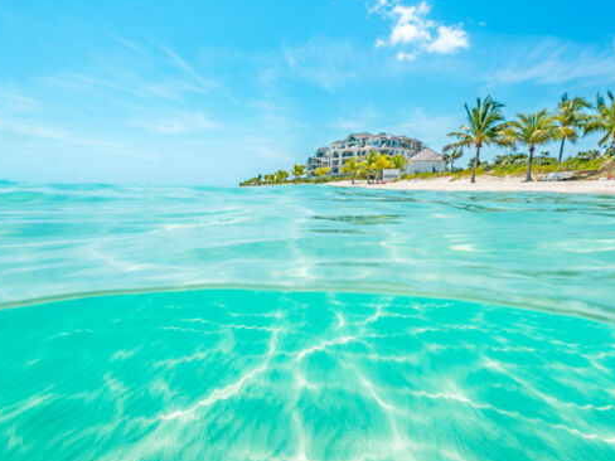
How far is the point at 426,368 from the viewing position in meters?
2.22

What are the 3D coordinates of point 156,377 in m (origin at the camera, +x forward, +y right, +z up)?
(2.21, -1.13, -1.11)

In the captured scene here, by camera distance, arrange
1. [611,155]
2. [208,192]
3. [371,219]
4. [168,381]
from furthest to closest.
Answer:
[611,155] → [208,192] → [371,219] → [168,381]

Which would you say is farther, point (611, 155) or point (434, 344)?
point (611, 155)

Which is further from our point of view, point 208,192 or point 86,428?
point 208,192

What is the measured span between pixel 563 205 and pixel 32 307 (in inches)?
546

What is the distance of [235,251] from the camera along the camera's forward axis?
466 centimetres

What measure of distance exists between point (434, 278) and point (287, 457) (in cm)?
265

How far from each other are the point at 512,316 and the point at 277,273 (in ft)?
8.93

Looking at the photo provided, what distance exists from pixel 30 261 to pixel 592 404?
20.5ft

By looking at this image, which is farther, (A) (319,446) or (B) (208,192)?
(B) (208,192)

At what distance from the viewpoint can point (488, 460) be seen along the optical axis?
1481 millimetres

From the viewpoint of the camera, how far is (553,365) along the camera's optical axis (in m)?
2.20

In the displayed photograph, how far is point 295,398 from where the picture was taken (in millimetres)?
1967

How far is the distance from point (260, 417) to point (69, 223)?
284 inches

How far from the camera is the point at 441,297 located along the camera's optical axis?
3300 mm

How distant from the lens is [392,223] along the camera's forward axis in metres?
7.03

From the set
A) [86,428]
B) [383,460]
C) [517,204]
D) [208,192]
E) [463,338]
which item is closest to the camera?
[383,460]

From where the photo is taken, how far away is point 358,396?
1.96m

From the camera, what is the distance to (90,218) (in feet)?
24.7

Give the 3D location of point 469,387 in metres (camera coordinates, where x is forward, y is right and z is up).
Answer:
(2.00, 1.17, -1.13)

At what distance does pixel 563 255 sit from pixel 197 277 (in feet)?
16.6

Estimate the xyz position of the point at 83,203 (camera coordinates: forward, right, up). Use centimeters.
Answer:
(1090, -807, 96)
